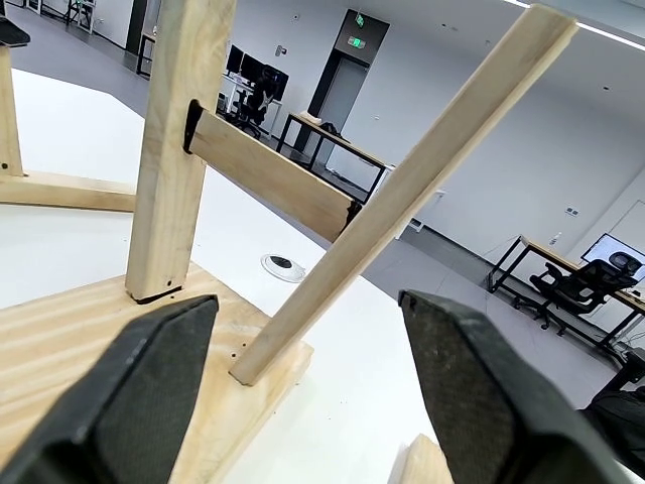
Give a pixel on any upright legs, and its distance along the optical axis in centimetres.
177,141, 17 cm
